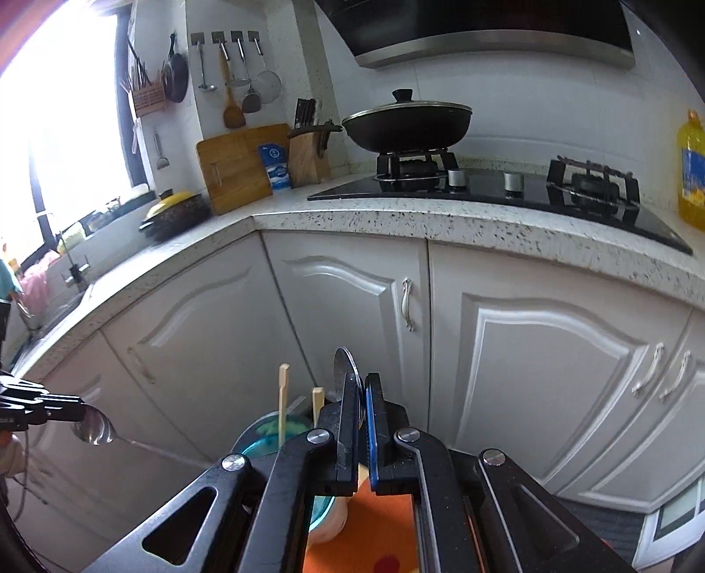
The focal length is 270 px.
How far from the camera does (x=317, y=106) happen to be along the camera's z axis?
0.756m

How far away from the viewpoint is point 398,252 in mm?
429

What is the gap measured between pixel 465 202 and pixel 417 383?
402 mm

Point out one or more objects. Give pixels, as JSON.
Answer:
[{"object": "metal spoon", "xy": [95, 430]}]

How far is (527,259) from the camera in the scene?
299 mm

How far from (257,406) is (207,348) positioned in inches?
10.85

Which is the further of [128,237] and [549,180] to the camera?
[128,237]

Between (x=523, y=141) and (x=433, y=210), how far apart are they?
598mm

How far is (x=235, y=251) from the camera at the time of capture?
0.613m

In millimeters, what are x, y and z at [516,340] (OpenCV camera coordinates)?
(256, 44, 375)

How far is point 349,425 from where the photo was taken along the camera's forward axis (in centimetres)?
8.7

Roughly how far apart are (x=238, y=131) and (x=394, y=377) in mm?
961

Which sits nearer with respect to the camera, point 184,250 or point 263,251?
point 184,250

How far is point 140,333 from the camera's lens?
0.459 meters

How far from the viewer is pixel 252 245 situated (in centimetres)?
64.6

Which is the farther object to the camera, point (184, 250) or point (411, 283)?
point (184, 250)

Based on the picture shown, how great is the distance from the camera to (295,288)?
69.2 cm

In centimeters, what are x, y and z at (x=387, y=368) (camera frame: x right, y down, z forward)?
(7.8, 13.1, 63.1)
